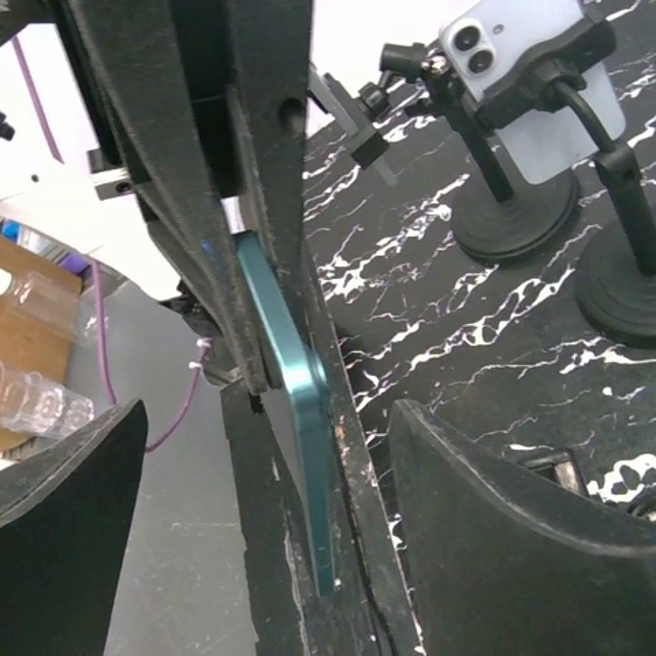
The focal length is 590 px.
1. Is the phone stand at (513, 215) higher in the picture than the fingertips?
Yes.
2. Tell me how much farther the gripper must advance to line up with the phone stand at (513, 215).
Still 329 millimeters.
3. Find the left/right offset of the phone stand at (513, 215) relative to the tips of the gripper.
207 millimeters right, approximately.
